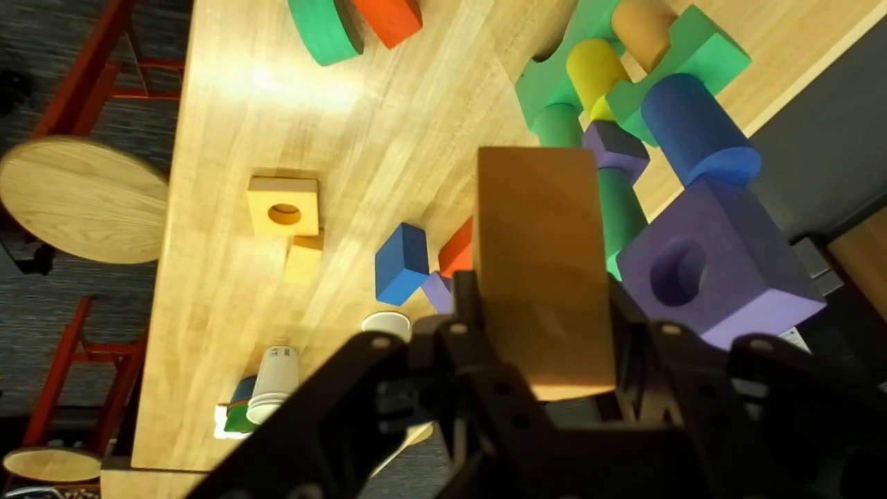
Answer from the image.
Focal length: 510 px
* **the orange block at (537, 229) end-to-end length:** 0.079 m
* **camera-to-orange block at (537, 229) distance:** 0.155 m
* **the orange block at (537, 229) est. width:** 0.039 m
